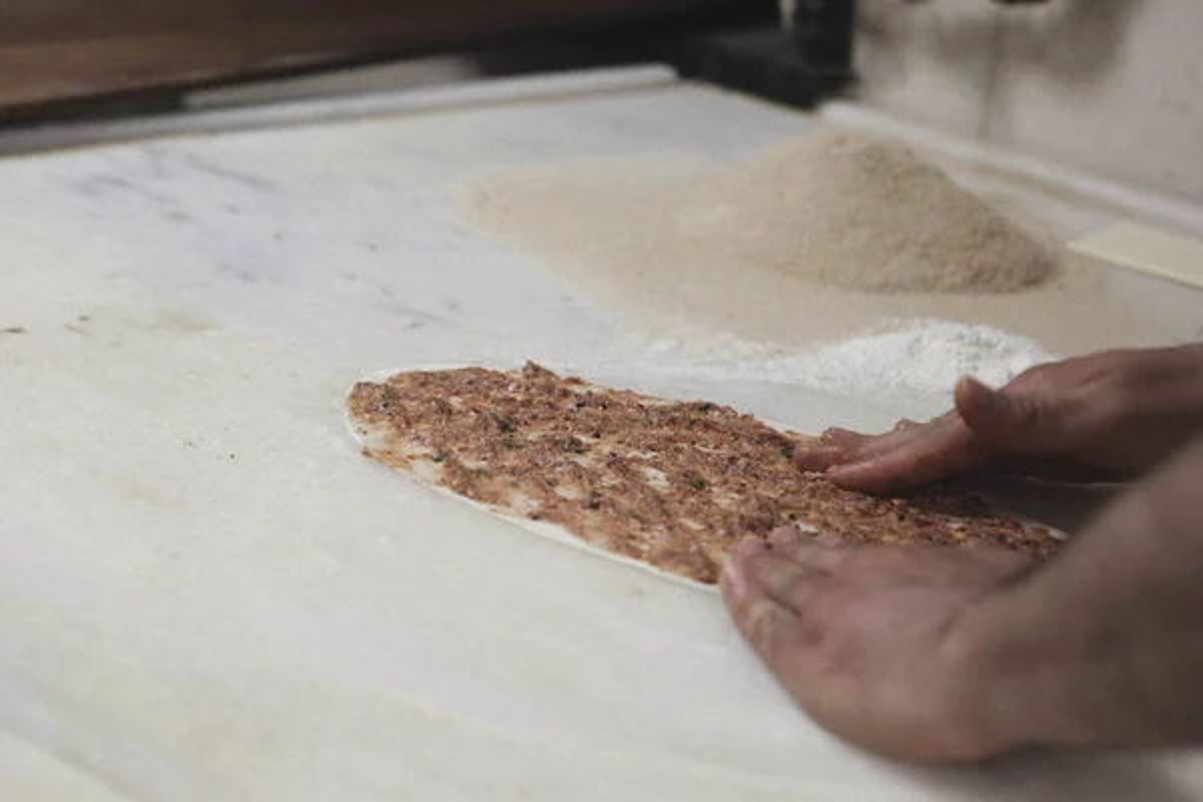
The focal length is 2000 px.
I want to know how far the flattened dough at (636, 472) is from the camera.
94.4 cm
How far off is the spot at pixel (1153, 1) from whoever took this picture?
141.0 cm
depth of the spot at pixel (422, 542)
89.8 cm
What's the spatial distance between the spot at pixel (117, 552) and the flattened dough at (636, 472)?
24.1 cm
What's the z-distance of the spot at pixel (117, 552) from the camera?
87.6 cm
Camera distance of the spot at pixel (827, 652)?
79.1 cm
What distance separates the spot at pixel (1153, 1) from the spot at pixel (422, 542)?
77.7 cm
